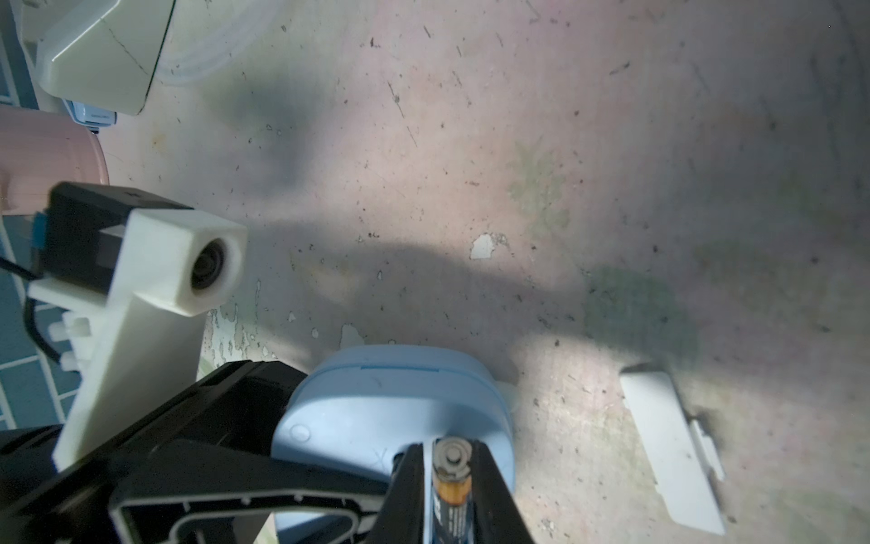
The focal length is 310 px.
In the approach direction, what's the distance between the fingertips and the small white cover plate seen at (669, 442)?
around 0.5 in

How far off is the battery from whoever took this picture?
around 3.0 in

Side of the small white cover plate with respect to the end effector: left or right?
right

